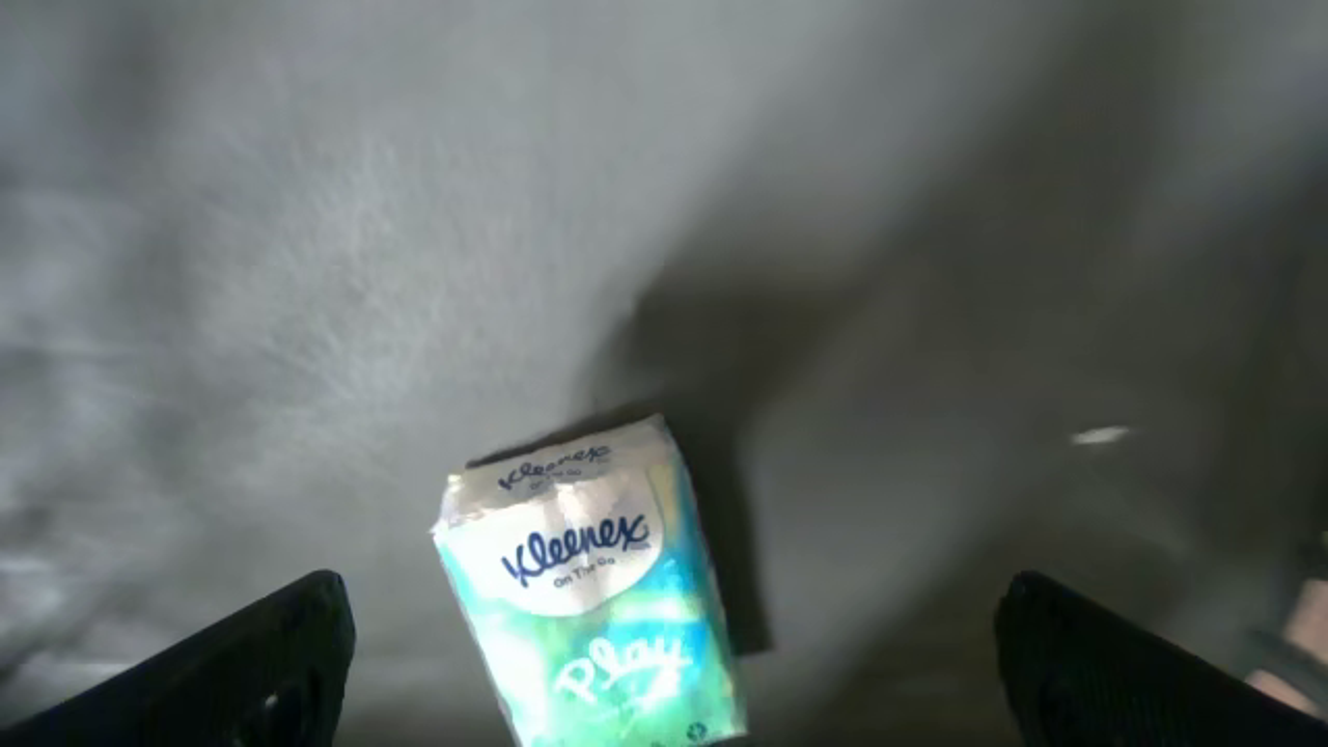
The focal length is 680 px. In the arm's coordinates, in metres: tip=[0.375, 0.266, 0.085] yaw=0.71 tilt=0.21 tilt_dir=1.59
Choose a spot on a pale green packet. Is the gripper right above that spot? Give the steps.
Pale green packet: pixel (569, 542)
Going straight down, the gripper lands at: (638, 489)
Offset right in the picture ≈ -0.013 m
Offset up in the picture ≈ -0.010 m
Picture right, in the arm's axes = (cos(yaw), sin(yaw)) = (cos(0.71), sin(0.71)) = (0.758, 0.652)
Picture up, in the arm's axes = (-sin(yaw), cos(yaw)) = (-0.652, 0.758)
Move = offset right × picture right + offset up × picture up = -0.013 × (0.758, 0.652) + (-0.010) × (-0.652, 0.758) = (-0.003, -0.016) m
Goal = tip + move = (0.375, 0.266) + (-0.003, -0.016) = (0.372, 0.250) m
Distance to move = √((-0.003)² + (-0.016)²) = 0.016 m
Lined up (within 0.02 m)? 0.016 < 0.02, so yes
